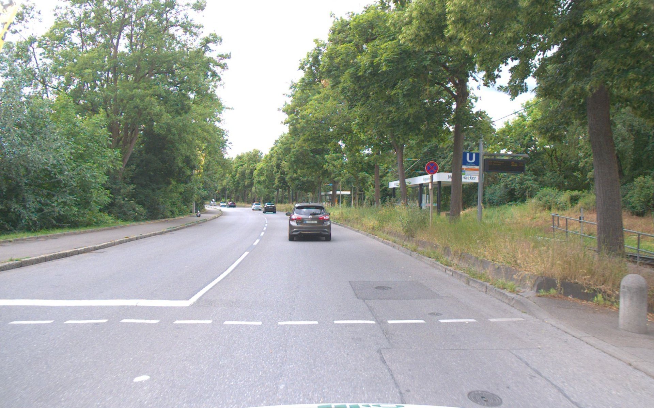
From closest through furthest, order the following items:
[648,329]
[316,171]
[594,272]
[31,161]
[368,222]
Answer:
[648,329]
[594,272]
[31,161]
[368,222]
[316,171]

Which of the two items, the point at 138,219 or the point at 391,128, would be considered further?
the point at 138,219

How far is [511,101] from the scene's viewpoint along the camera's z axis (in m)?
12.7

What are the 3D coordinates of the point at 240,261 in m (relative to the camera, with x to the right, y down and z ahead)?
(-2.47, 1.58, 14.84)

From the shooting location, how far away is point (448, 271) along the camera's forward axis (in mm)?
12502

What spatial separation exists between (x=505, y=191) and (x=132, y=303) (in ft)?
172

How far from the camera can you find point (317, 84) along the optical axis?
59.1 feet

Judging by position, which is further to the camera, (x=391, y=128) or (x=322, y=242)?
(x=322, y=242)

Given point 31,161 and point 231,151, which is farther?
point 231,151

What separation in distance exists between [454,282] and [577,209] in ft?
108

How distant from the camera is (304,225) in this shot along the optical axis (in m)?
21.7

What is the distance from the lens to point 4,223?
74.2 ft

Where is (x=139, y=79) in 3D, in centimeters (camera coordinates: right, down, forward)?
(-1249, -748, 3552)

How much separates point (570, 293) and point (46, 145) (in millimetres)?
20347

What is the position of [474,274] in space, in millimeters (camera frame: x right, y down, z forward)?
(2804, 1393, 10830)

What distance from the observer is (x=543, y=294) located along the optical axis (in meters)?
8.35

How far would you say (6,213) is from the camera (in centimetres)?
2324

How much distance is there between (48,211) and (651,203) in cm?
3207

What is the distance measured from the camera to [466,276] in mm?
11159

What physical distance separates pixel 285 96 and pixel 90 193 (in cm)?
3140

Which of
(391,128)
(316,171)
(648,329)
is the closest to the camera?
(648,329)

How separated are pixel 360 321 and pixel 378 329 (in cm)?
49

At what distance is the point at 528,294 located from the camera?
28.0 ft
